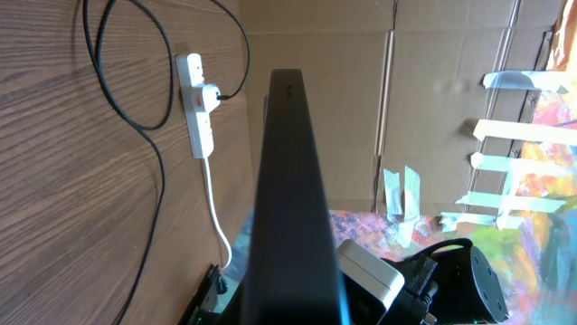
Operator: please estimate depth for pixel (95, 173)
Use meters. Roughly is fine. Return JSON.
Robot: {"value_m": 0.36}
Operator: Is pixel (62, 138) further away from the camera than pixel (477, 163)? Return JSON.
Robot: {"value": false}
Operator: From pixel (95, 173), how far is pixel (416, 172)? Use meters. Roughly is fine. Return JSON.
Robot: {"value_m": 0.90}
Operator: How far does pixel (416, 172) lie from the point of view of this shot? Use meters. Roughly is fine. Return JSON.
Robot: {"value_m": 0.97}
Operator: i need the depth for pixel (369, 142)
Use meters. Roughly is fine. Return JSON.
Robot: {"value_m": 0.95}
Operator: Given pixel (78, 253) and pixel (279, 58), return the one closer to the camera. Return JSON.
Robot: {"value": "pixel (78, 253)"}
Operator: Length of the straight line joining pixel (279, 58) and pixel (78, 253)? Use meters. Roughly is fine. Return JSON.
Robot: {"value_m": 0.74}
